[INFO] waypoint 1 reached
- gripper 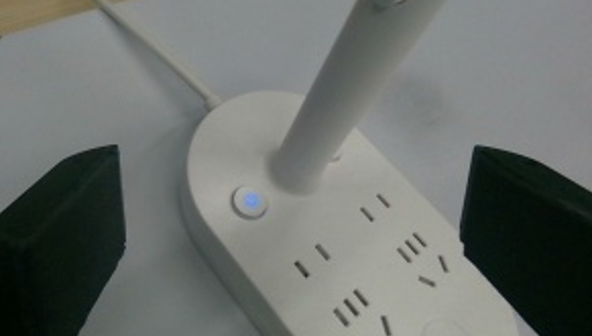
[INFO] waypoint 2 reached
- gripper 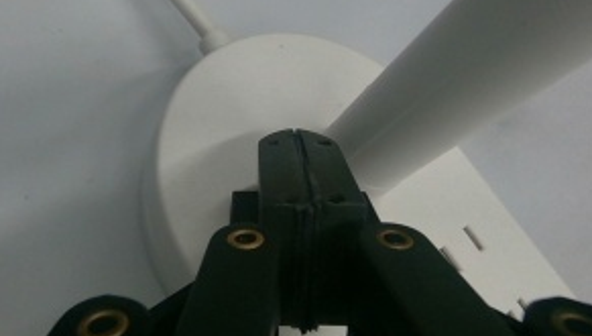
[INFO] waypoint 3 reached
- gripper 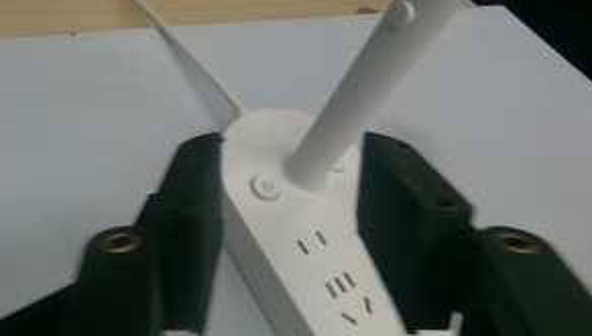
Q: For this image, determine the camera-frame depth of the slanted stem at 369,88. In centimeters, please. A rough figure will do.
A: The slanted stem at 369,88 is at a depth of 19 centimetres.
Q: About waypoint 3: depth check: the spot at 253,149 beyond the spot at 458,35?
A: No.
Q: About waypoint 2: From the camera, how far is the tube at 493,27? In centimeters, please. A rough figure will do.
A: The tube at 493,27 is at a depth of 7 centimetres.
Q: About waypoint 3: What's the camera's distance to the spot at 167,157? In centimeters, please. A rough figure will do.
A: The spot at 167,157 lies at roughly 26 centimetres from the camera.
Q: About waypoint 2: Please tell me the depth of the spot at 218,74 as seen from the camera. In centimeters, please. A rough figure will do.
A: In camera coordinates, the spot at 218,74 has a depth of 12 centimetres.
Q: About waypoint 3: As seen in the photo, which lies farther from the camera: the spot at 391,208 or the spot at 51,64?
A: Measured from the camera, the farther of the spot at 391,208 and the spot at 51,64 is the spot at 51,64.
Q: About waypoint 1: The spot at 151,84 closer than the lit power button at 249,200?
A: No.
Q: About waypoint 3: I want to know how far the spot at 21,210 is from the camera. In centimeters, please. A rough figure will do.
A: The spot at 21,210 sits 20 centimetres from the camera.
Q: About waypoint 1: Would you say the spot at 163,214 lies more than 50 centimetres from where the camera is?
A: No.
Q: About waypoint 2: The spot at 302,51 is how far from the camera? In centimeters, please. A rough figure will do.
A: The depth of the spot at 302,51 is 14 centimetres.
